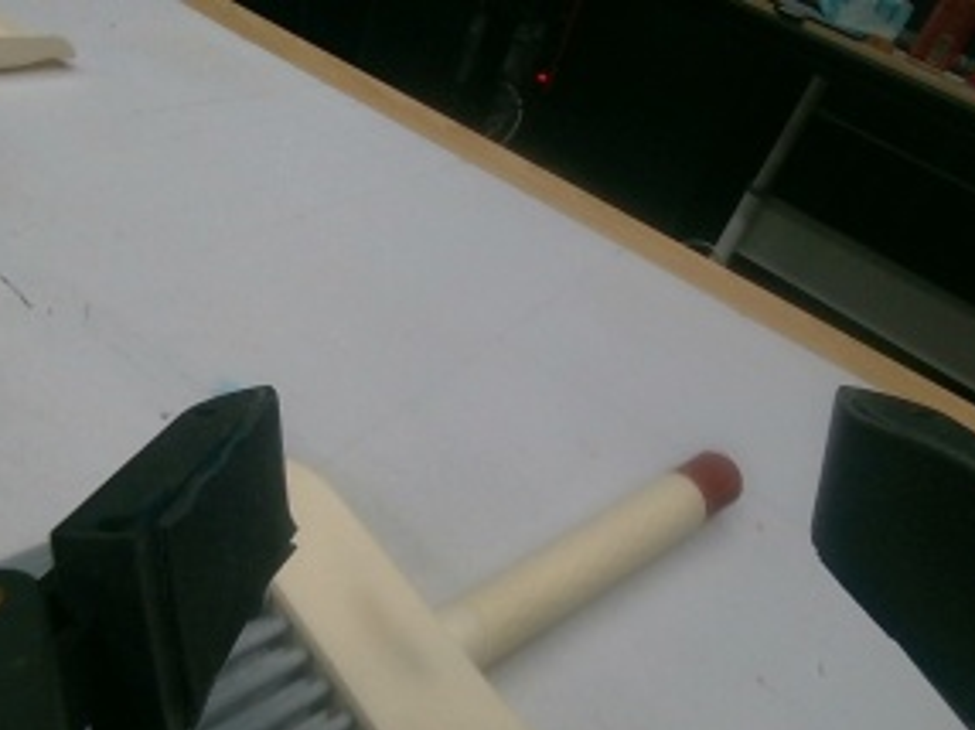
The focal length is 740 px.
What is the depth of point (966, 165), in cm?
134.1
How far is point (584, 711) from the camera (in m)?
0.211
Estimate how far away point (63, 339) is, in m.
0.255
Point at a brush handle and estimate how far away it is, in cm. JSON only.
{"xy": [502, 615], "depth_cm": 20.8}
